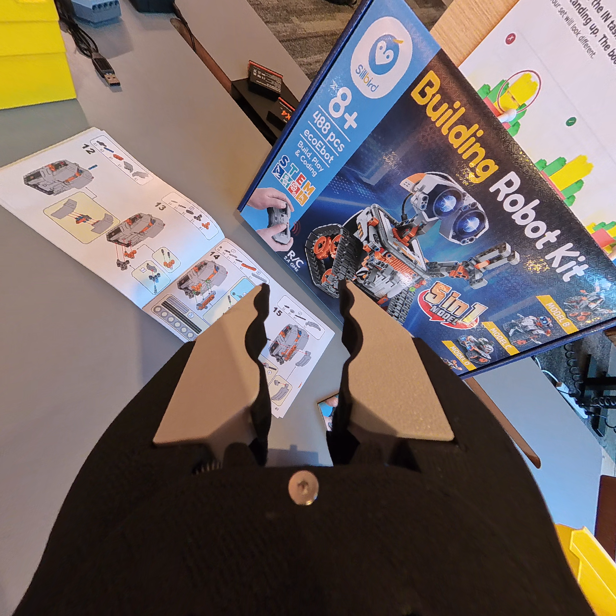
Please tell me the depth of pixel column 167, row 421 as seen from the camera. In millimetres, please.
That's 66 millimetres.
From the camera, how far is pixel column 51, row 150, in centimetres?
Roughly 26.6 centimetres.
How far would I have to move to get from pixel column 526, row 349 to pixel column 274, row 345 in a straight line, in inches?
Estimated: 10.2 inches.
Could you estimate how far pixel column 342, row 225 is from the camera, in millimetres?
Estimated at 266 millimetres.
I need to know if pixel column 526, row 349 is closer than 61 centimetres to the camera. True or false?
True
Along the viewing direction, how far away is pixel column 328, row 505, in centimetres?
Its depth is about 4.8 centimetres.
